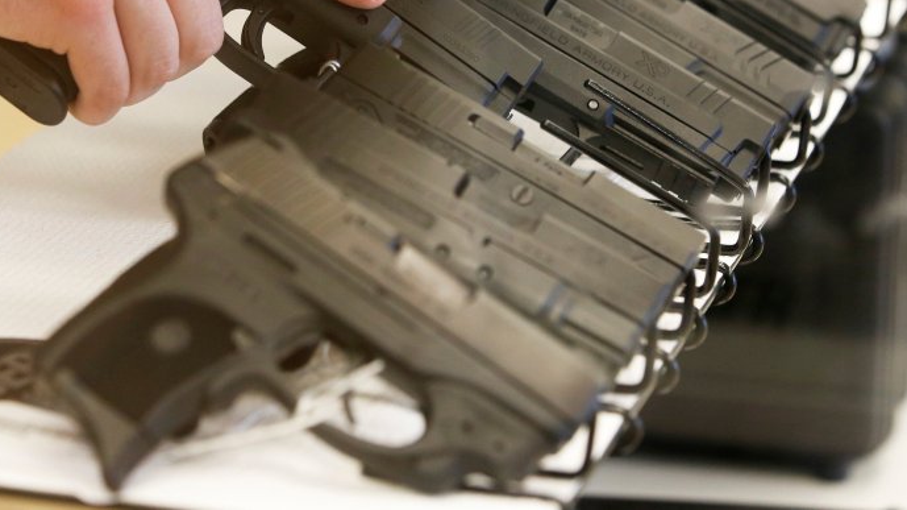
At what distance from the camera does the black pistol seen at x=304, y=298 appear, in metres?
about 0.645 m
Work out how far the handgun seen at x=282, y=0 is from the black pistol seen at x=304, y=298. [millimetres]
about 183 mm
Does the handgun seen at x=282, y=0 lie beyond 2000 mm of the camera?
no
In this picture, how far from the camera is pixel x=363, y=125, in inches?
about 28.5 in
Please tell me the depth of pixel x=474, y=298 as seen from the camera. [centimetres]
about 65.9 cm
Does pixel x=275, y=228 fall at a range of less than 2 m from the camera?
yes
